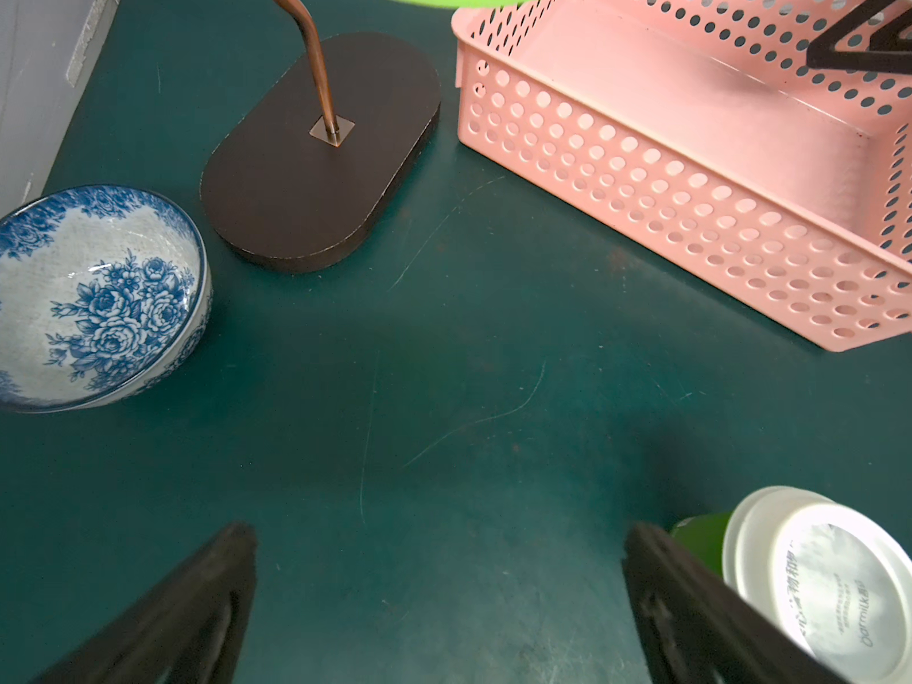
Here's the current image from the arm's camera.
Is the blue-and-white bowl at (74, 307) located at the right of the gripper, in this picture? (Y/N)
N

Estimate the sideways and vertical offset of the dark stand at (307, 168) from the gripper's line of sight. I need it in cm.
left 9.3 cm, up 6.1 cm

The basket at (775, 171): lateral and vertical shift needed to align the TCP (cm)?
right 27.0 cm, up 5.5 cm

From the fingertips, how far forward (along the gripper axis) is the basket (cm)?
27.0 cm

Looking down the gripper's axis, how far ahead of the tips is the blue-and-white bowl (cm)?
14.2 cm

